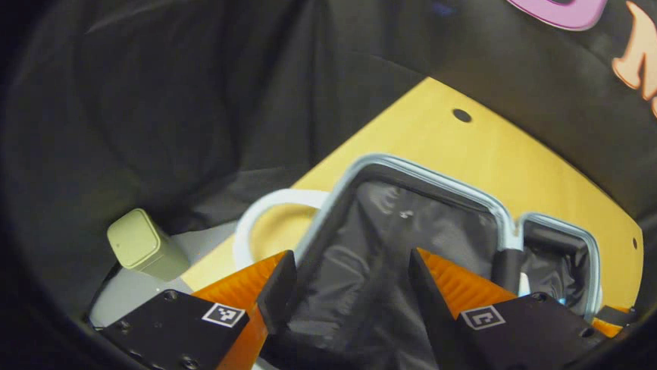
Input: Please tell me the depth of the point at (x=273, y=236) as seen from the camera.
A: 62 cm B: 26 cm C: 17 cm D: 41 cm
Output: B
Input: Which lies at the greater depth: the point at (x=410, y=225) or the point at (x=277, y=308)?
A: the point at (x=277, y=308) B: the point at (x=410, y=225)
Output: B
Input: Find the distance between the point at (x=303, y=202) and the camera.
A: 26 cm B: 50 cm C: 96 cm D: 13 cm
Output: A
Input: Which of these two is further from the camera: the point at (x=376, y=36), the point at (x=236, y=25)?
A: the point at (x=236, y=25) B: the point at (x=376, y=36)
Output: B
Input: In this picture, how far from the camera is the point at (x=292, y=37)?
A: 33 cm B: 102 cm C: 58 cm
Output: C
